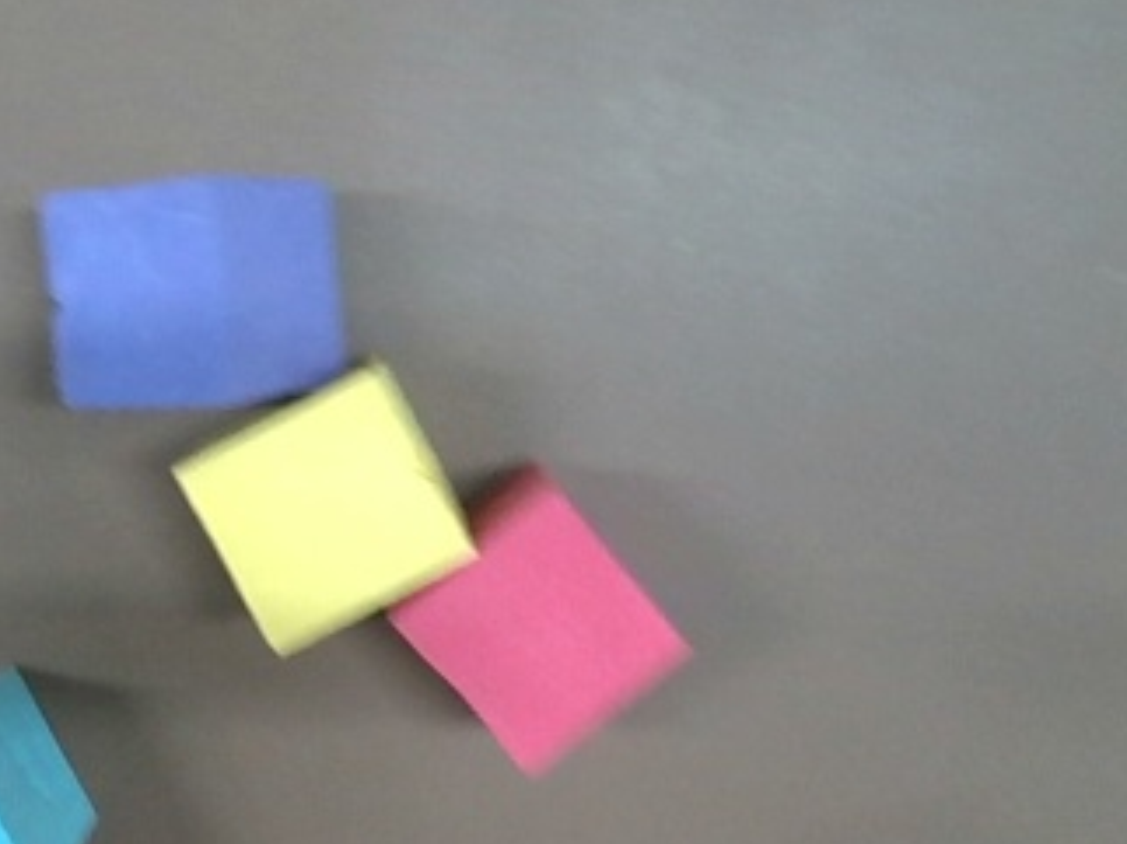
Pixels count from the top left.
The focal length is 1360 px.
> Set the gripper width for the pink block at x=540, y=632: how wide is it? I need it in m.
0.058
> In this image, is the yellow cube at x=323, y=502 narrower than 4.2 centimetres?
No.
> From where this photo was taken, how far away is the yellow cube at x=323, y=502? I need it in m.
0.373
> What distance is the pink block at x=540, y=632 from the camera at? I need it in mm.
383
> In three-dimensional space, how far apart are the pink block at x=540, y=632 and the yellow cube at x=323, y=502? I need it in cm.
7.2
